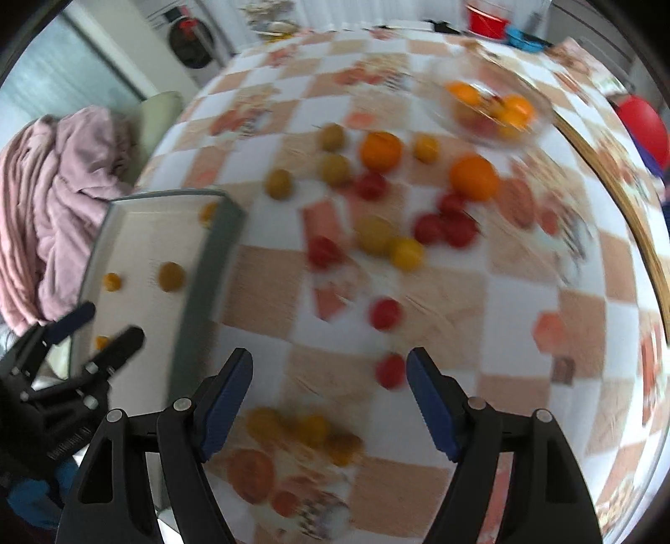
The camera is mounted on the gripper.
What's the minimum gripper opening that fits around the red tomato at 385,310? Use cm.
Probably around 2.0cm.
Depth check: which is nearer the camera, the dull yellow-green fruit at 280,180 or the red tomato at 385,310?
The red tomato, by the look of it.
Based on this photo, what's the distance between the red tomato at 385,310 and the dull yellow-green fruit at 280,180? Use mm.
It's about 129mm.
